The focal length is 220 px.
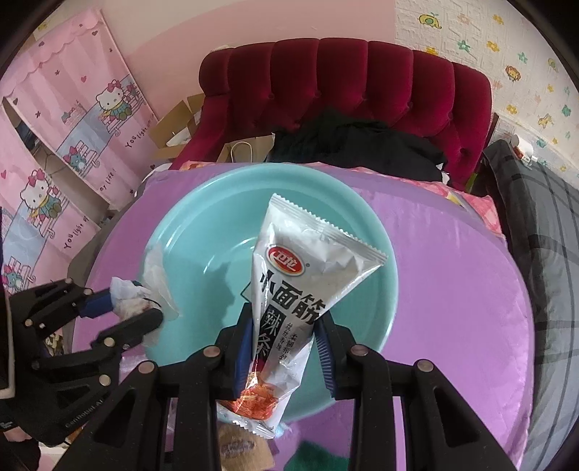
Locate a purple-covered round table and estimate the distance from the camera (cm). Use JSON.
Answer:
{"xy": [452, 275], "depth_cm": 25.2}

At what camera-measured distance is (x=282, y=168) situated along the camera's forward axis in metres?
0.255

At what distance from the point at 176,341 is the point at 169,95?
1.430 meters

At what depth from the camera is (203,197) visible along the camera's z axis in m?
0.267

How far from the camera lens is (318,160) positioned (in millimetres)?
659

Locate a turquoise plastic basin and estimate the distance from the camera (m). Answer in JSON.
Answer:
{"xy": [188, 232], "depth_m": 0.270}

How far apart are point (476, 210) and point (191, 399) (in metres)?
0.468

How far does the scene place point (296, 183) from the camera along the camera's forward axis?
25.7cm

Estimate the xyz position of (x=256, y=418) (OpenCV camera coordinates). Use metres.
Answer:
(-0.018, 0.091, 0.098)

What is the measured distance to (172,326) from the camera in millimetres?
230

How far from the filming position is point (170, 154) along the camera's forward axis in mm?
870

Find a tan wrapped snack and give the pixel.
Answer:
(242, 446)

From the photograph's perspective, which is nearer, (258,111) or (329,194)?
(329,194)

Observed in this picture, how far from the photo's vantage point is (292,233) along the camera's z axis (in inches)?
4.13

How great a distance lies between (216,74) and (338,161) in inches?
26.75

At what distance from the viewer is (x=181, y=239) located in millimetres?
263

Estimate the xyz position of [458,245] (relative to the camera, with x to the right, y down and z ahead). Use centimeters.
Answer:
(25.9, -1.2, 26.7)

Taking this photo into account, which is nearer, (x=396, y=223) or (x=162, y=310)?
(x=162, y=310)

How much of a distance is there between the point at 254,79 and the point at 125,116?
0.813 meters

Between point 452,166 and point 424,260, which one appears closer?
point 424,260
